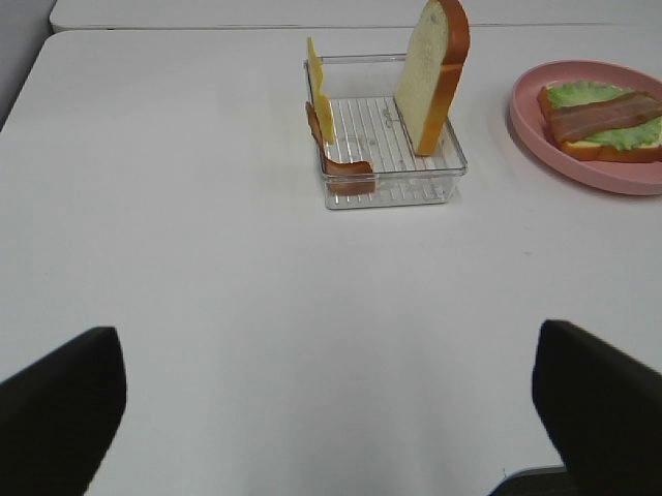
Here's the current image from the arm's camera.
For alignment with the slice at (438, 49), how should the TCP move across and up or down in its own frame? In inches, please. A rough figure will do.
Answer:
4 to the right / 2 up
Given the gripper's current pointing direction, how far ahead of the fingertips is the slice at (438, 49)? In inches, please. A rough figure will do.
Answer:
15
